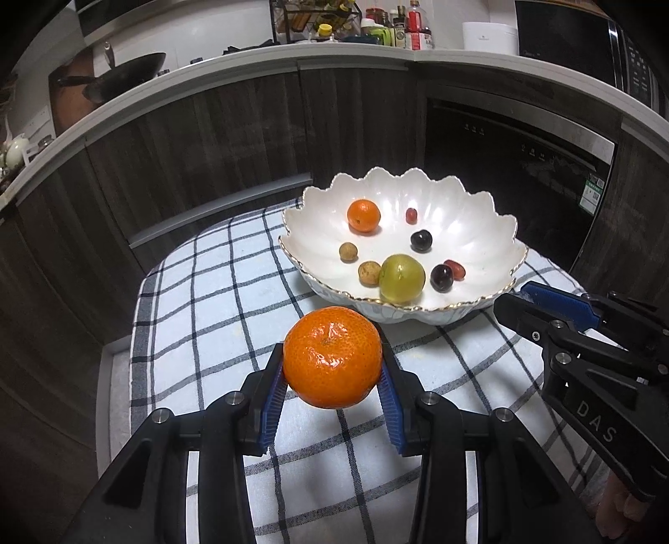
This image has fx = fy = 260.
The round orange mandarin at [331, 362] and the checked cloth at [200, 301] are twenty-six centimetres apart.
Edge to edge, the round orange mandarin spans four centimetres.
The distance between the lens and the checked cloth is twenty-nine centimetres.
